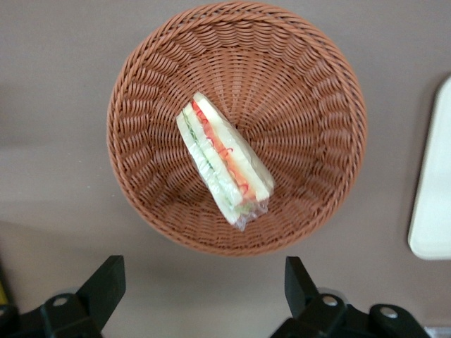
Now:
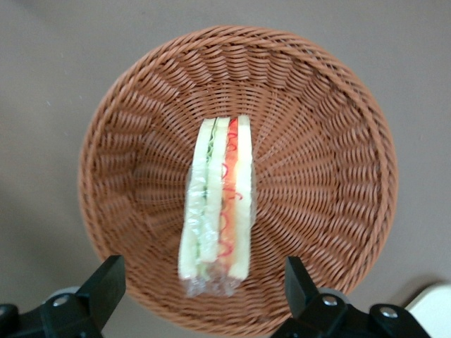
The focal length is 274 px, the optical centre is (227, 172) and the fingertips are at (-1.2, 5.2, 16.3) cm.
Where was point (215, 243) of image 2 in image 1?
[235, 190]
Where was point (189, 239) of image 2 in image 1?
[219, 199]
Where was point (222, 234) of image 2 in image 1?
[237, 181]
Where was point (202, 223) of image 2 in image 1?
[220, 184]
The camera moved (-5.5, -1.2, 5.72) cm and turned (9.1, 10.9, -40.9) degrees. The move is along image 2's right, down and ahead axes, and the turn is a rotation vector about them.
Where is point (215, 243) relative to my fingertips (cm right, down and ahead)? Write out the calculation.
Same point in image 1: (235, 190)
Lens distortion: small
Without the rotation = (235, 190) rotated by (-9.1, -10.9, 40.9) degrees = (157, 214)
Shift in x = 157 - 215 = -58 px
Pixels from centre = 157 - 227 = -70 px
Depth = (focal length * move right - pixels from centre * move ahead) / shift = (274 * (-5.5) - (-70) * 5.72) / (-58) = (-1507 - (-400.4)) / (-58) = -1106.6 / (-58) = 19.1 cm
Right of the camera = (x - centre x) * depth / focal length = (215 - 227) * 19.1 / 274 = -0.8 cm
Down from the camera = (y - centre y) * depth / focal length = (243 - 172) * 19.1 / 274 = 4.9 cm
Offset = (right, down, depth) - fingertips = (-0.8, 4.9, 19.1) - (-1.2, 5.2, 16.3) = (0.4, -0.3, 2.8) cm
If I closed now, would that point be between the fingertips? no
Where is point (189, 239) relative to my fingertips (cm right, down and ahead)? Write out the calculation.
Same point in image 1: (219, 199)
Lens distortion: small
Without the rotation = (219, 199) rotated by (-9.1, -10.9, 40.9) degrees = (137, 211)
Shift in x = 137 - 189 = -52 px
Pixels from centre = 137 - 227 = -90 px
Depth = (focal length * move right - pixels from centre * move ahead) / shift = (274 * (-5.5) - (-90) * 5.72) / (-52) = (-1507 - (-514.8)) / (-52) = -992.2 / (-52) = 19.1 cm
Right of the camera = (x - centre x) * depth / focal length = (189 - 227) * 19.1 / 274 = -2.6 cm
Down from the camera = (y - centre y) * depth / focal length = (239 - 172) * 19.1 / 274 = 4.7 cm
Offset = (right, down, depth) - fingertips = (-2.6, 4.7, 19.1) - (-1.2, 5.2, 16.3) = (-1.4, -0.5, 2.8) cm
If I closed now, would that point be between the fingertips? no
